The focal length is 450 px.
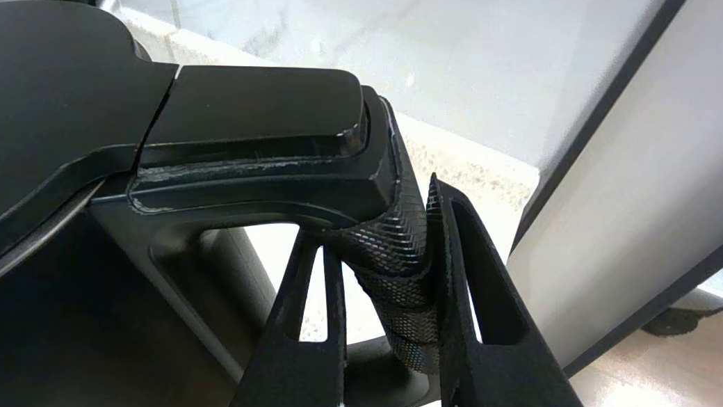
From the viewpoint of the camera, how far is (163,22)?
1.577 feet

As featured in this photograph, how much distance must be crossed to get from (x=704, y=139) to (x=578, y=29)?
0.434ft

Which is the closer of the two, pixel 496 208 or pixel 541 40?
pixel 541 40

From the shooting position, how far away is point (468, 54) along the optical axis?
366 millimetres

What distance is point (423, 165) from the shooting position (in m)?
0.447

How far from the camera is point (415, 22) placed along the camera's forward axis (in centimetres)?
36.7

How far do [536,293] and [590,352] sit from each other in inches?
3.77

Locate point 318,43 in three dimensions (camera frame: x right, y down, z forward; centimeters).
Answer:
(-4.0, -14.8, 42.1)

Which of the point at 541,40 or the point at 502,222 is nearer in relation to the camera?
the point at 541,40

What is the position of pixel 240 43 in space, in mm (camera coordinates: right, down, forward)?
(-124, -162, 459)

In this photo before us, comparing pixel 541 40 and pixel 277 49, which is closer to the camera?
pixel 541 40

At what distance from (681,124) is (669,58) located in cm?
5.8

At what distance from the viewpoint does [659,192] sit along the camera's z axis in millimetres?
391

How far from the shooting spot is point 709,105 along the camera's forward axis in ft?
1.076

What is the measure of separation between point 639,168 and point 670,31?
0.389 ft

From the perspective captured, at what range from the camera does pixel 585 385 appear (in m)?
1.310

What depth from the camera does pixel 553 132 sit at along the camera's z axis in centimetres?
38.3

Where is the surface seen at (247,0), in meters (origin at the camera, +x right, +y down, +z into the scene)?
(-0.107, -0.188, 0.420)

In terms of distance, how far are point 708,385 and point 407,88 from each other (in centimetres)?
155.2

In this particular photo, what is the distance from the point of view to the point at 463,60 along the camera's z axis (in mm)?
373

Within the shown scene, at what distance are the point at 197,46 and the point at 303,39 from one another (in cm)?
12.7
